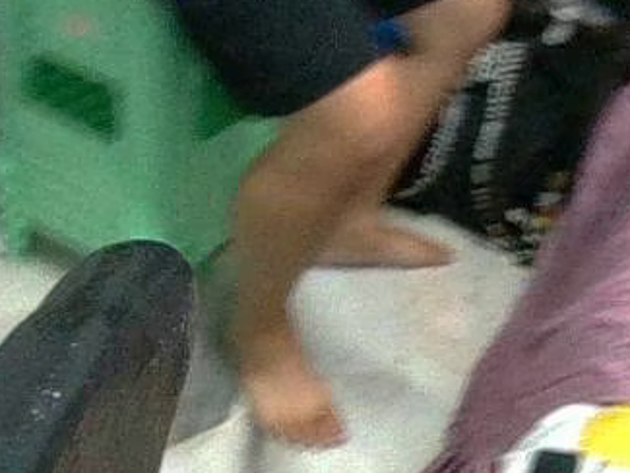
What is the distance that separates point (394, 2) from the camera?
89.2 cm

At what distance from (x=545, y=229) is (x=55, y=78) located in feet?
2.357

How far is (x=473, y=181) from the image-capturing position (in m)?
1.167

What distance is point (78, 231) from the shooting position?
105.6 cm

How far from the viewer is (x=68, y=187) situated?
3.357ft

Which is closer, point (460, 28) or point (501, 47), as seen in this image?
point (460, 28)

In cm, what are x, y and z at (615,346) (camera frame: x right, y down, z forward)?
(21.2, 7.8, 53.5)

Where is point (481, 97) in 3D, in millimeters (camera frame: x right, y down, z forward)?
(242, -201, 1128)

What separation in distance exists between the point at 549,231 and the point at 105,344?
1154 millimetres

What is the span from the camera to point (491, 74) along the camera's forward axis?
1117 millimetres

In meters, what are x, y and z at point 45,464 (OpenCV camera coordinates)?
(-0.021, 0.017, 0.062)

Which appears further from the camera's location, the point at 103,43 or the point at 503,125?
the point at 503,125

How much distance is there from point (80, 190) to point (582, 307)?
657 millimetres

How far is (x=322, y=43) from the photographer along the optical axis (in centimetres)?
70.0

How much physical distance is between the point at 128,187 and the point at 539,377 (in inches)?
22.66

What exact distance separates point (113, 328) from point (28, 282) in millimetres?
1101

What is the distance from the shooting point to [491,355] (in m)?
0.933

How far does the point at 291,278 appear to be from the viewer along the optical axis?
872 mm

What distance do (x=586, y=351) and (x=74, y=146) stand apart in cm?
67.9

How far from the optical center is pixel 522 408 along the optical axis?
55.1cm

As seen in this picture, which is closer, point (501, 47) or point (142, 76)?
point (142, 76)
